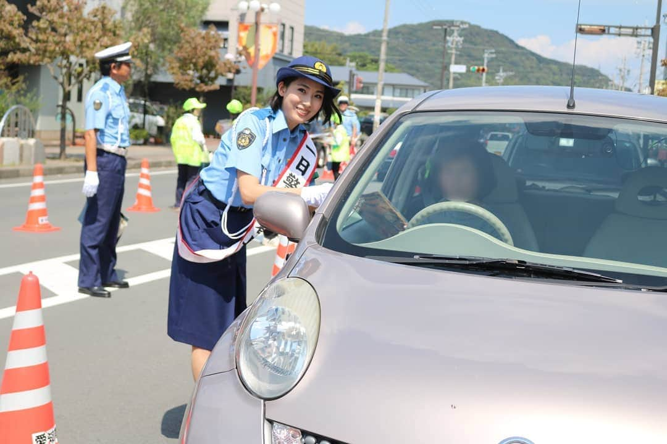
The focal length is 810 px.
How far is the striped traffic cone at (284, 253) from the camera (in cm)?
698.8
